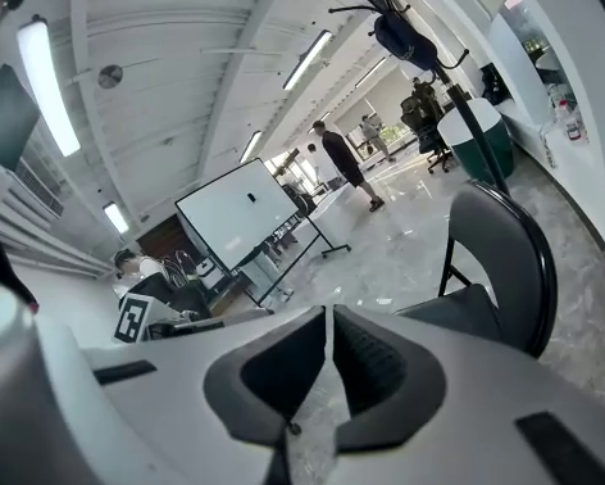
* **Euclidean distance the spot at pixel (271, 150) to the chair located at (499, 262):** 548 cm
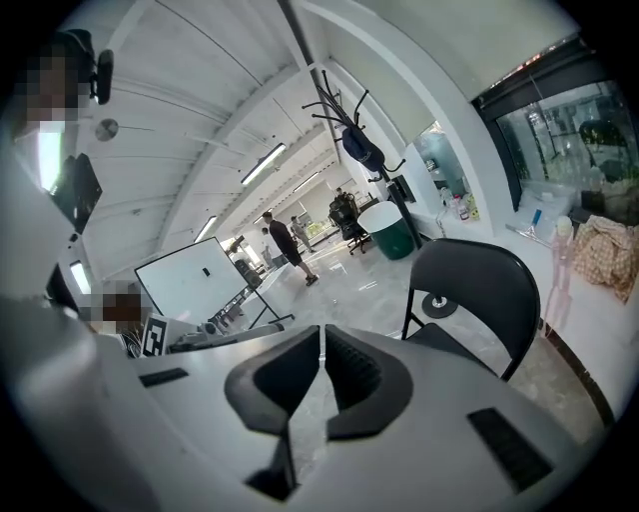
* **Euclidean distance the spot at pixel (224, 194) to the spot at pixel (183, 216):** 114 cm
